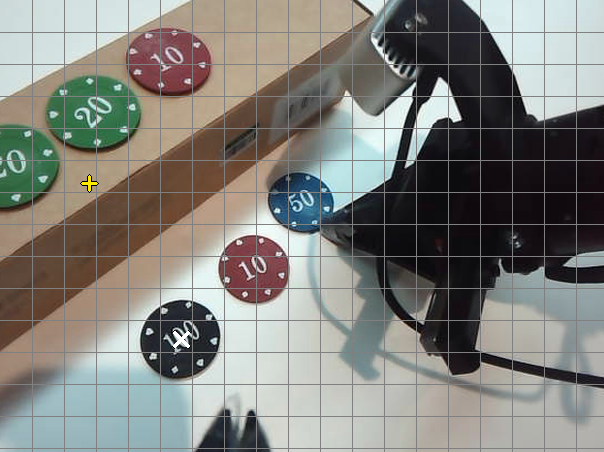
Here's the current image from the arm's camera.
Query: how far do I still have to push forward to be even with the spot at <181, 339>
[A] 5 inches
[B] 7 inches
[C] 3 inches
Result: A
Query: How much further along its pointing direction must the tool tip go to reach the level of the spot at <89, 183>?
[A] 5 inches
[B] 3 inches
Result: A
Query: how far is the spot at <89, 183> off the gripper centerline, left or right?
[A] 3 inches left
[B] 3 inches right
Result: A
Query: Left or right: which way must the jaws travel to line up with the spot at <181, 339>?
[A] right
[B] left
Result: B
